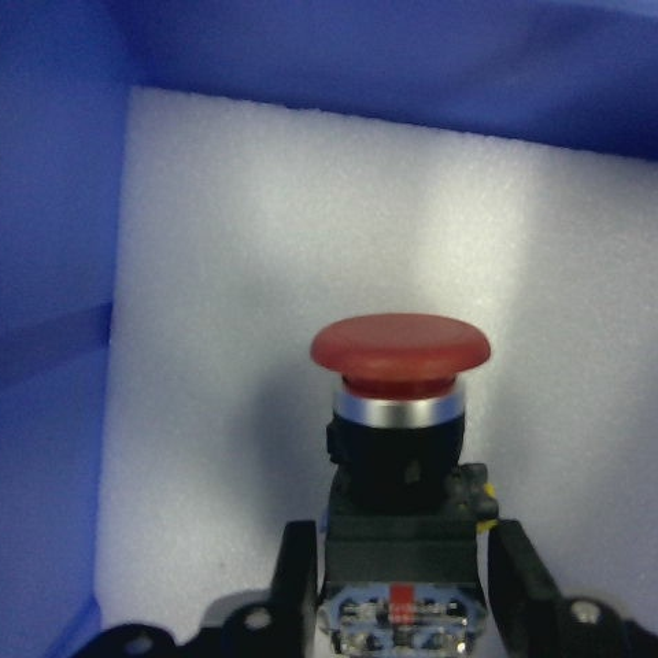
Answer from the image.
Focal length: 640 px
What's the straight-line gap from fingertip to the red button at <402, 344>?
~2.4 in
